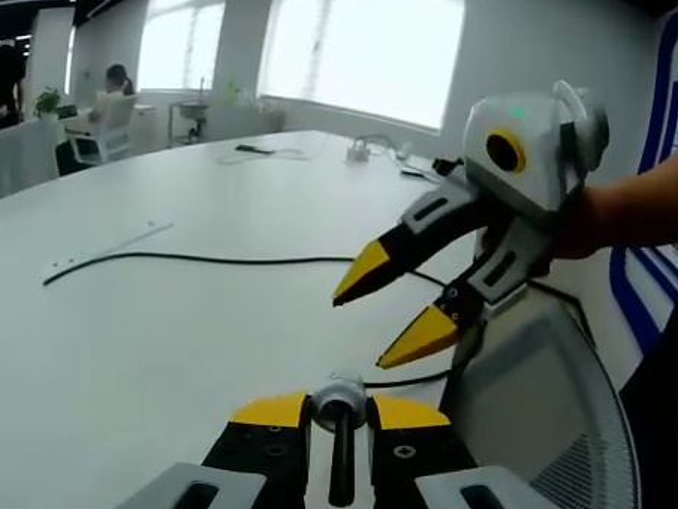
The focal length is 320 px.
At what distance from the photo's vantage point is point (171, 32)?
3082 millimetres

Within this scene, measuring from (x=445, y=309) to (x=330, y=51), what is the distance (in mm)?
2865

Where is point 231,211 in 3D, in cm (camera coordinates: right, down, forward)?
(-24.7, -9.8, 69.3)

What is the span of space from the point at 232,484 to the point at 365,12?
294.0 cm

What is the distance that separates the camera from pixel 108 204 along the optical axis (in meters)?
0.627

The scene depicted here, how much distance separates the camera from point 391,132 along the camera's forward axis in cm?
236.6

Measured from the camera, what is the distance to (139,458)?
0.201m

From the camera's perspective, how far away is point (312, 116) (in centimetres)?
263.6

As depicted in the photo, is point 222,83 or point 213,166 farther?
point 222,83

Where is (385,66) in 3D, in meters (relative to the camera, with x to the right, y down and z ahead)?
(0.375, -1.516, 2.222)

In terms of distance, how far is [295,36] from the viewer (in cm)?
246.7

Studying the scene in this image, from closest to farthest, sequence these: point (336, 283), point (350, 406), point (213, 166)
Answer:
point (350, 406) < point (336, 283) < point (213, 166)

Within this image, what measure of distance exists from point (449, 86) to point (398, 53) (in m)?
0.505

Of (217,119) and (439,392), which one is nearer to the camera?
(439,392)

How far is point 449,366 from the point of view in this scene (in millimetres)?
387

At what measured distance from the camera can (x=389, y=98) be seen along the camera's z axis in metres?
2.312

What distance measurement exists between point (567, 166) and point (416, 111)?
2.428 metres
